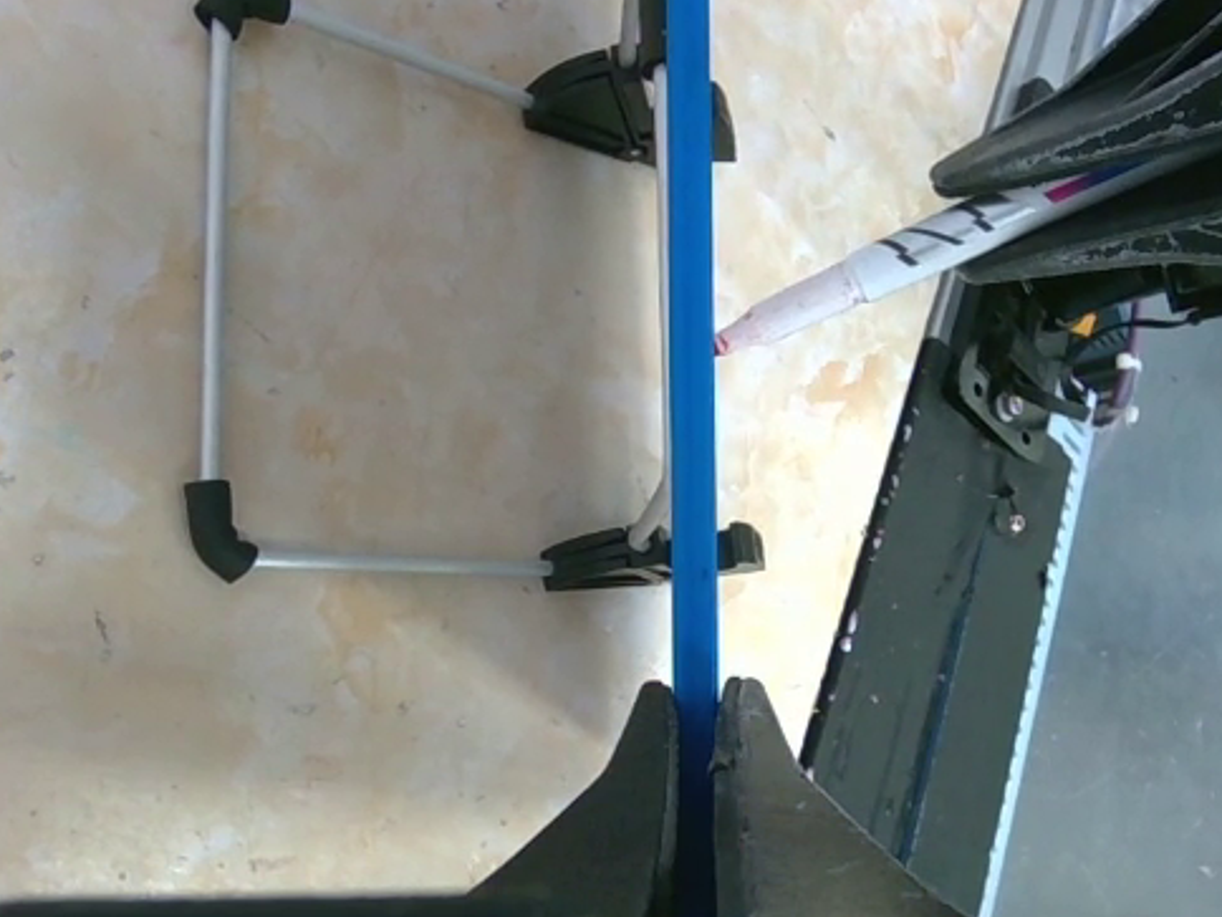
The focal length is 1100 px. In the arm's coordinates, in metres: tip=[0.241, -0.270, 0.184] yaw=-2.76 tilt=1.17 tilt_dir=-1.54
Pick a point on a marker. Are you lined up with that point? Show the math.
Marker: pixel (884, 269)
Where the gripper would land if lowered straight down: (283, 731)
Gap right in the picture: about 0.049 m
Gap up in the picture: about 0.082 m
Picture right, in the arm's axes = (cos(yaw), sin(yaw)) = (cos(-2.76), sin(-2.76)) = (-0.928, -0.372)
Picture up, in the arm's axes = (-sin(yaw), cos(yaw)) = (0.372, -0.928)
Move = gap right * picture right + gap up * picture up = 0.049 * (-0.928, -0.372) + 0.082 * (0.372, -0.928) = (-0.015, -0.094) m
Target = tip + move = (0.241, -0.270) + (-0.015, -0.094) = (0.226, -0.364) m
Length of the move = sqrt((-0.015)^2 + (-0.094)^2) = 0.095 m
Lined up (within 0.02 m)? 0.095 >= 0.02, so no
